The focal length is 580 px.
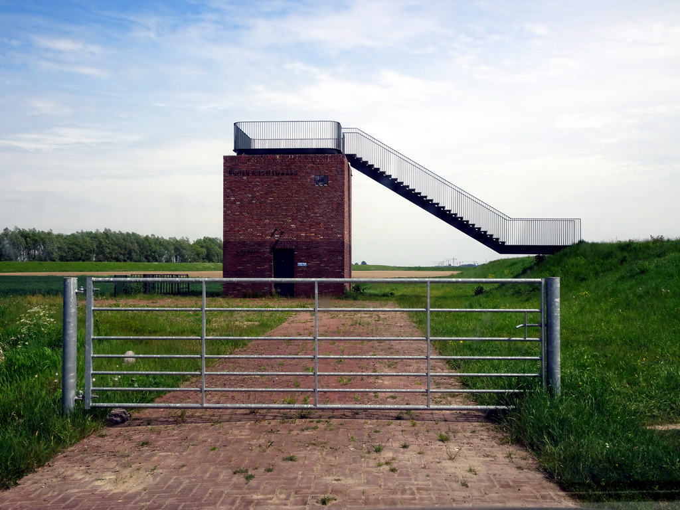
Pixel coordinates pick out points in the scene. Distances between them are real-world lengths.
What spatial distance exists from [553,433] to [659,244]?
79.1 feet

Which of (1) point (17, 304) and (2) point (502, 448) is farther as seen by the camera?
(1) point (17, 304)

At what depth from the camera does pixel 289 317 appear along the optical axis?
1795 centimetres

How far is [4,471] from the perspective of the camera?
16.7 feet

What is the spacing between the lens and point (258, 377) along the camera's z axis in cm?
962

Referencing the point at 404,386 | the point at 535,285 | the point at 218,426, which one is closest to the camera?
the point at 218,426

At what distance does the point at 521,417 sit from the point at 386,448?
66.5 inches

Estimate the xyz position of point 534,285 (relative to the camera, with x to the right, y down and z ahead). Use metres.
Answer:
(8.92, 1.39, 26.53)

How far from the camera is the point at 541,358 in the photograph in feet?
22.8

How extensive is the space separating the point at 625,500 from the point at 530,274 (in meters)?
25.4

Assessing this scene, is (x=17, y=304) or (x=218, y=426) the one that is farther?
(x=17, y=304)

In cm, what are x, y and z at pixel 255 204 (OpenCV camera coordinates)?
(-409, -248, 2816)

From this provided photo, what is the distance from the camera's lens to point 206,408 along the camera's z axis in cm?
685

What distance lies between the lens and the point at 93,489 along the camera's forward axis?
488 cm

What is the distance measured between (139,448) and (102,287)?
31468 mm

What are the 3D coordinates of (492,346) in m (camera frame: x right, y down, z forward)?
(3.12, 1.89, 11.84)

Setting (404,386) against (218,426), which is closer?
(218,426)

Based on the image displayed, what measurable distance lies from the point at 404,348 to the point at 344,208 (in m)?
16.6

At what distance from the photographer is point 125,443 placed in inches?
241

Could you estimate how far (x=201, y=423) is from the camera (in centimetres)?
690

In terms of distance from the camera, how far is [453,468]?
529 cm

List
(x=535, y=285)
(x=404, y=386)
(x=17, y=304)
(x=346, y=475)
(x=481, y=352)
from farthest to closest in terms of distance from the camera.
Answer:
1. (x=535, y=285)
2. (x=17, y=304)
3. (x=481, y=352)
4. (x=404, y=386)
5. (x=346, y=475)

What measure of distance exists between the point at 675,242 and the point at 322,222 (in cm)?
1602
